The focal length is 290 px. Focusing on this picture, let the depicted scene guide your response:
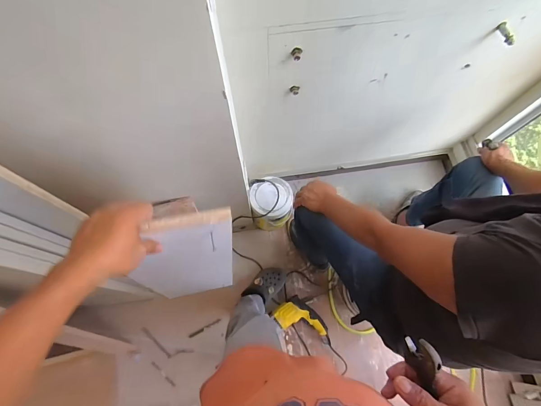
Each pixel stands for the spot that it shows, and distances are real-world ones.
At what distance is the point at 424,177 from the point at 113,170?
1293 mm

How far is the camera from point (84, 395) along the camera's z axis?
86.7 centimetres

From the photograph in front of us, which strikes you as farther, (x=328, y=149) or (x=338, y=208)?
(x=328, y=149)

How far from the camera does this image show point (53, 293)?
296mm

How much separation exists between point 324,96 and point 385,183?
65.1cm

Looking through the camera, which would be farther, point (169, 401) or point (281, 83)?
point (169, 401)

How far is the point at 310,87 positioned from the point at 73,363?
1.04 m

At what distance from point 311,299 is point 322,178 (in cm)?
57.4

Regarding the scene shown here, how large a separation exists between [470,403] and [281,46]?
69.1cm

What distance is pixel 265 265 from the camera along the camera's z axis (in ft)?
4.18

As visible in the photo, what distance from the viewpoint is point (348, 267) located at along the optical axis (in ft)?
2.68

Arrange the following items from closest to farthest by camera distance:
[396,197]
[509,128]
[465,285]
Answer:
[465,285] < [509,128] < [396,197]

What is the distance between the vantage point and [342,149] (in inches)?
45.37

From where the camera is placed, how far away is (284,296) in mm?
1237

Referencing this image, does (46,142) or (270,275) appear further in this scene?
(270,275)

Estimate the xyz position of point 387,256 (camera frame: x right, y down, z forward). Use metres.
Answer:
(0.239, 0.110, 0.602)

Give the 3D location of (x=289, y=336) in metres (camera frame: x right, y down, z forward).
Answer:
(0.079, 0.550, 1.211)

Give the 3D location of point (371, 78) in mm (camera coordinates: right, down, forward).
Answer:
(289, -356, 841)

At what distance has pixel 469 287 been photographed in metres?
0.40

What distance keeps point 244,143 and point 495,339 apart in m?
0.90

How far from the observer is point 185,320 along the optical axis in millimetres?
1192

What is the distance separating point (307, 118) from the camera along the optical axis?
0.98 metres

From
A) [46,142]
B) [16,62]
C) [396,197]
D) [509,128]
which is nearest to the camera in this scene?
[16,62]
